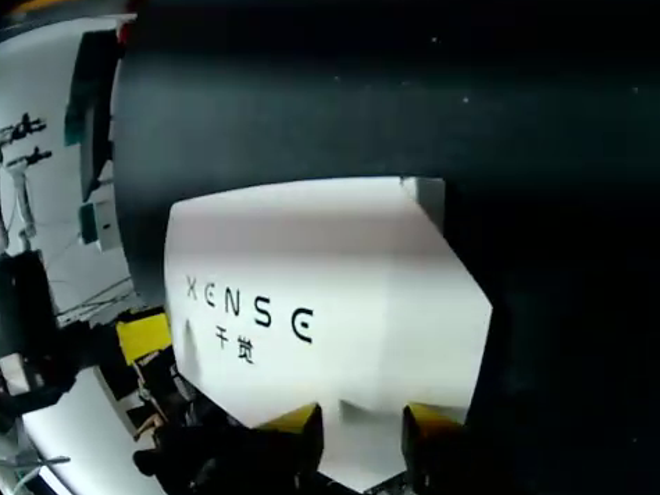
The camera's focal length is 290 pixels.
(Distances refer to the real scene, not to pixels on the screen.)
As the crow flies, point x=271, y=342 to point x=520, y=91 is 0.17 m.
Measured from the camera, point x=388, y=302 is 0.11 m away.
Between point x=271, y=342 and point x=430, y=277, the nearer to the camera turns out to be point x=430, y=277.
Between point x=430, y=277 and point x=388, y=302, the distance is 0.02 m.
